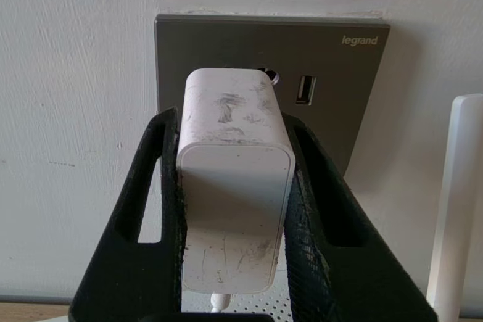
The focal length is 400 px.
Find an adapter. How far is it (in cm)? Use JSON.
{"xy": [236, 178], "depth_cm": 10.0}
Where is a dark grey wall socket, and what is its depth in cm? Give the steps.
Pixel: (334, 74)
Edge pixels: (154, 32), (368, 99)
Span in the image = √((368 - 154)² + (99 - 32)²) = 224 px
Actual span ≈ 9.1 cm
Depth = focal length · actual span / span in the image = 400 · 9.1 / 224 = 16.2 cm
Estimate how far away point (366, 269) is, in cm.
7.1
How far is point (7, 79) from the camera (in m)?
0.178
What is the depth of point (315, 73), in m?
0.160
